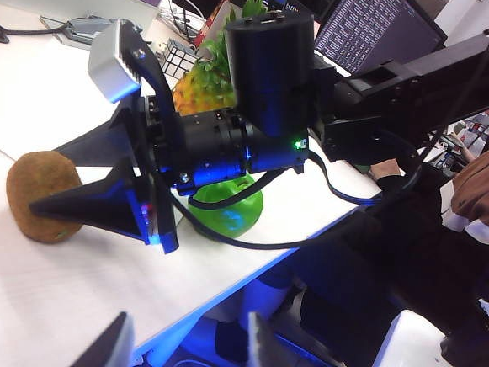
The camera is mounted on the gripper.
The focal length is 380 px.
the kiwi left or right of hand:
Left.
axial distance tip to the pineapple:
0.41 metres.
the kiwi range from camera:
0.29 metres.
